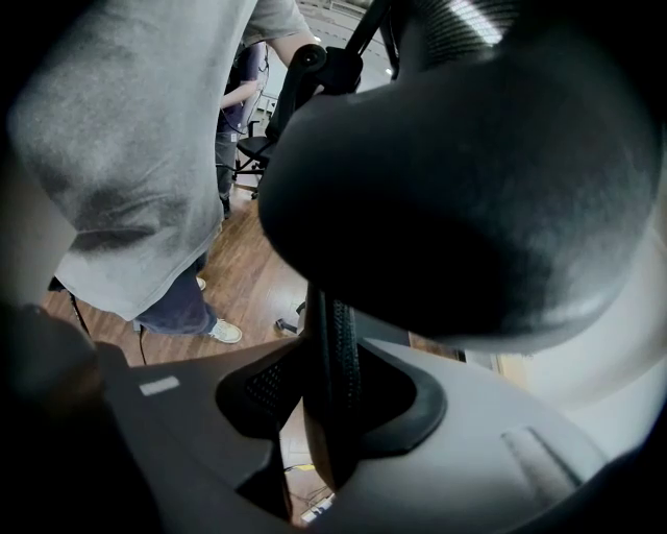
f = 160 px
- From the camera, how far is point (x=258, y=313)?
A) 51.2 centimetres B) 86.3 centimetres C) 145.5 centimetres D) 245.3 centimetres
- B
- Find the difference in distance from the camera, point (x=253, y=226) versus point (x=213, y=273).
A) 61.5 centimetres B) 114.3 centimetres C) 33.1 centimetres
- C
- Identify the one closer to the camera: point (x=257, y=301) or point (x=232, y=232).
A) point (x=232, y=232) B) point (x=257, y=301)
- B
